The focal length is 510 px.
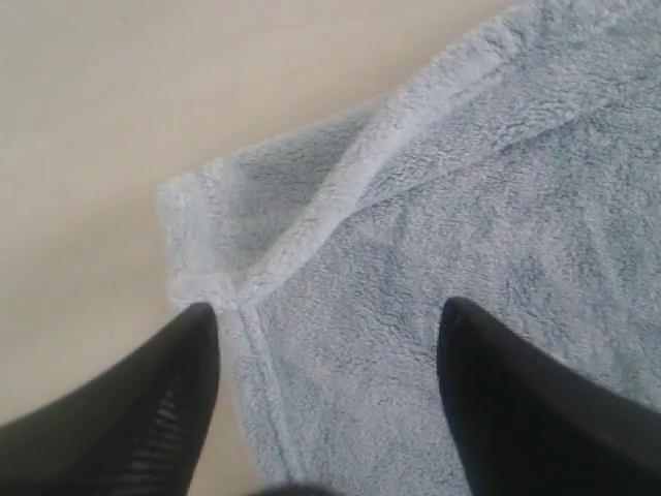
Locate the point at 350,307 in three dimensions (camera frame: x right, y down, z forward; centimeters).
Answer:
(1.0, 3.7, 22.6)

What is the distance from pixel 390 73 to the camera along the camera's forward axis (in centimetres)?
23.5

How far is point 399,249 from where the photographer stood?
0.22m

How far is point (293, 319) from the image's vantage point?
0.23 meters

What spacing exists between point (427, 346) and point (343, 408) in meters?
0.04

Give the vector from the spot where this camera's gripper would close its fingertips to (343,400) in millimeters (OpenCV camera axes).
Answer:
(5, 44, 102)

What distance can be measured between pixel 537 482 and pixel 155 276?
0.21m

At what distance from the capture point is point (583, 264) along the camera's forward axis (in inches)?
8.24

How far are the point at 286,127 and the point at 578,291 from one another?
146 millimetres

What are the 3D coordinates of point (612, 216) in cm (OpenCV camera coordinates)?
(11.6, -0.3, 20.9)

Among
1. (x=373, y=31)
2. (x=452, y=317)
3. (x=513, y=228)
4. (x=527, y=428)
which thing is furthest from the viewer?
(x=373, y=31)

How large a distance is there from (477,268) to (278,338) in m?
0.09

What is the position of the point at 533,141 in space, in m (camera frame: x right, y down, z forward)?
(0.088, -0.036, 0.219)

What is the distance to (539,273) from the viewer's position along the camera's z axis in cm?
21.2

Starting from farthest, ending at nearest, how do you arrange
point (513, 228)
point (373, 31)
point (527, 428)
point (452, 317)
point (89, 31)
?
1. point (89, 31)
2. point (373, 31)
3. point (513, 228)
4. point (452, 317)
5. point (527, 428)

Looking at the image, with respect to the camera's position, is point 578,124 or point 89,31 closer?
point 578,124

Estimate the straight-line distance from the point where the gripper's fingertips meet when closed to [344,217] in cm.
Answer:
11.3

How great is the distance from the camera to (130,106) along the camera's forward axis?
26.2cm

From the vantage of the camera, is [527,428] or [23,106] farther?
[23,106]

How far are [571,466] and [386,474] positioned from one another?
0.552 feet

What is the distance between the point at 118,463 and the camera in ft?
0.21

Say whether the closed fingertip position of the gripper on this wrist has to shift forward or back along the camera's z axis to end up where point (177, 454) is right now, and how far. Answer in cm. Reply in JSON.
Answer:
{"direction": "back", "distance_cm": 2.7}

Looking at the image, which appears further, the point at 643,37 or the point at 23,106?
the point at 23,106

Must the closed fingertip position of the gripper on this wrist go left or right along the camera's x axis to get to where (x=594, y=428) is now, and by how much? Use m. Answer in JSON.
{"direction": "right", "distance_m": 0.032}

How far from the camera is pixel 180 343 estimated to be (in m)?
0.09

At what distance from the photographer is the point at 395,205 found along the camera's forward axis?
0.23 metres

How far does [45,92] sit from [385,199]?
0.627ft
